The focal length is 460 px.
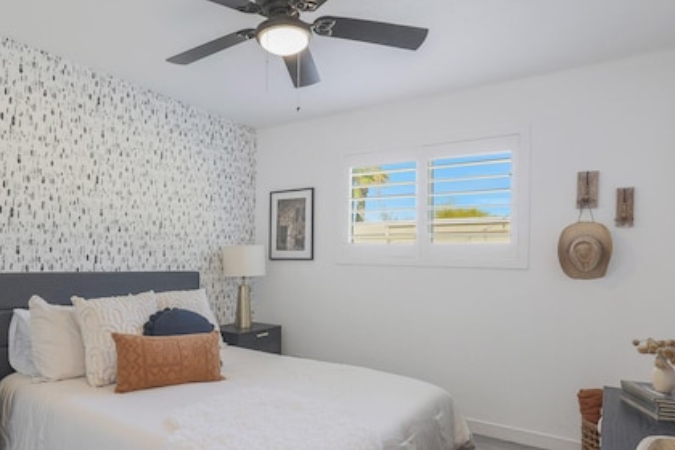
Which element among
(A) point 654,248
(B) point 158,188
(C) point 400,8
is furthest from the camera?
(B) point 158,188

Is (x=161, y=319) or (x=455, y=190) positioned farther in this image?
(x=455, y=190)

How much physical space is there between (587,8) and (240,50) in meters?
1.94

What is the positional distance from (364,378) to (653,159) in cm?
230

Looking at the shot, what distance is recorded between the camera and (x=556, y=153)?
3426mm

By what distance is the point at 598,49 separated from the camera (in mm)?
3131

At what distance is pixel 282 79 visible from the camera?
3468 millimetres

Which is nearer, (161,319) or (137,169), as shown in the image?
(161,319)

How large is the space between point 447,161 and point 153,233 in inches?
95.8

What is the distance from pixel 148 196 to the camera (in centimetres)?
364

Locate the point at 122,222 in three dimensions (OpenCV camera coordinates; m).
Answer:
(-1.64, -0.01, 3.42)

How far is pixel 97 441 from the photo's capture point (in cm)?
186

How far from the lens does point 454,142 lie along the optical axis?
12.4ft

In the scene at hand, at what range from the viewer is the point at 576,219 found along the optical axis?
3.33m

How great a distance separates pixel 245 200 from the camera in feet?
15.3

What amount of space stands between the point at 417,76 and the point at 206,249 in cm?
229

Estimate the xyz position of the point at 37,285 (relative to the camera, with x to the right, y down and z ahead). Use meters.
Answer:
(-1.91, 0.38, 2.77)

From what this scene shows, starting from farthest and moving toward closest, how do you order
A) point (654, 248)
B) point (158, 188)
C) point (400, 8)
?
point (158, 188)
point (654, 248)
point (400, 8)

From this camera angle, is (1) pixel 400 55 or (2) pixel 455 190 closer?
(1) pixel 400 55

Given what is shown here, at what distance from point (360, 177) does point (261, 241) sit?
49.1 inches

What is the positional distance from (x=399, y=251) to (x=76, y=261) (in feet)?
8.17

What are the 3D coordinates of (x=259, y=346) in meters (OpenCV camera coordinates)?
(-0.71, 1.09, 4.02)

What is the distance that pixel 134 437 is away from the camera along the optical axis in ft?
5.80
